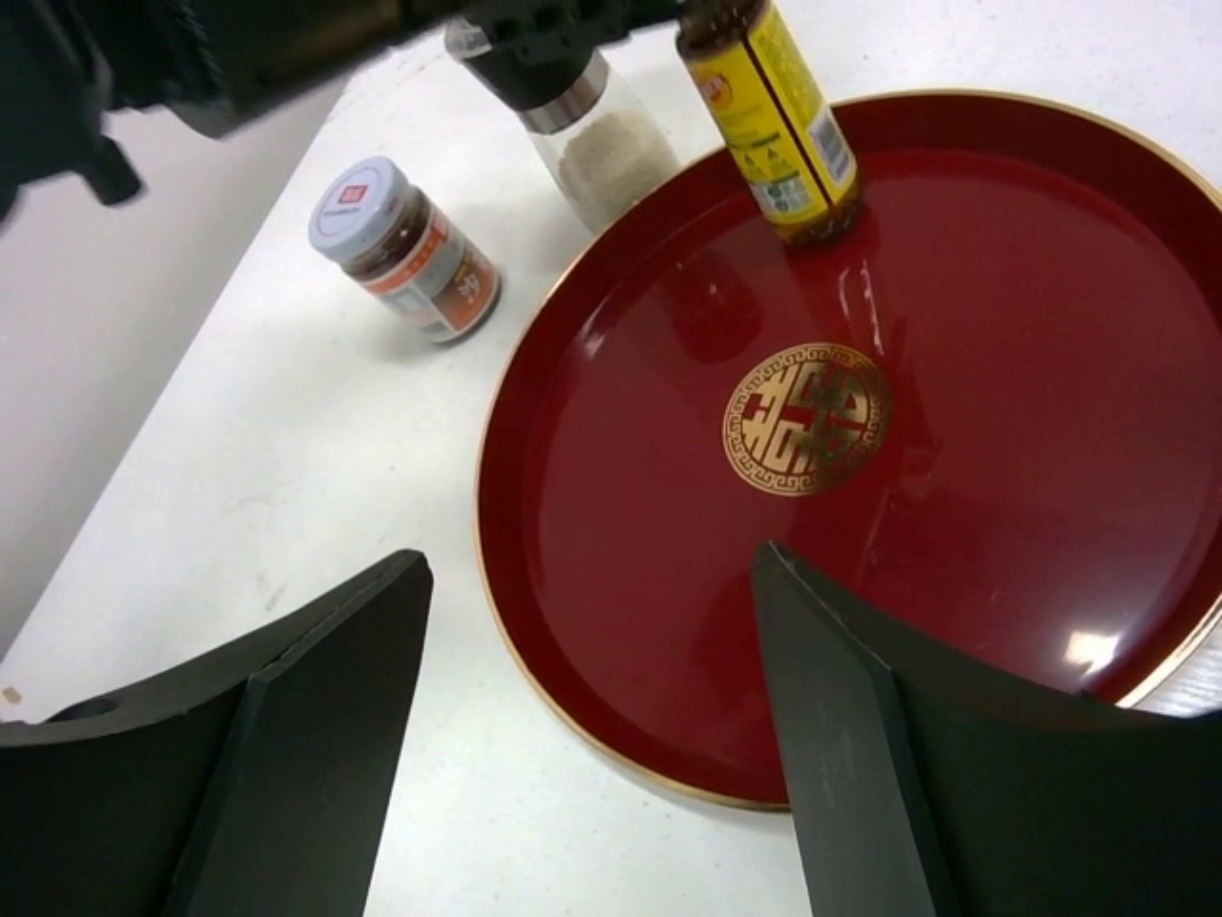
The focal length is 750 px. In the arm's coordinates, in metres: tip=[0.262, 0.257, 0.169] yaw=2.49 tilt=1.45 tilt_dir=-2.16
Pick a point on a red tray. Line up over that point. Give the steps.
Red tray: pixel (961, 402)
Where the gripper would land: (813, 717)
Error right in the picture ≈ 0.075 m
Error up in the picture ≈ 0.103 m
Picture right, in the arm's axes = (cos(yaw), sin(yaw)) = (cos(2.49), sin(2.49)) = (-0.795, 0.606)
Picture up, in the arm's axes = (-sin(yaw), cos(yaw)) = (-0.606, -0.795)
Move = error right × picture right + error up × picture up = 0.075 × (-0.795, 0.606) + 0.103 × (-0.606, -0.795) = (-0.122, -0.036) m
Target = tip + move = (0.262, 0.257) + (-0.122, -0.036) = (0.140, 0.221) m
Distance to move = √((-0.122)² + (-0.036)²) = 0.127 m
Already lined up (within 0.02 m)? 0.127 ≥ 0.02, so no
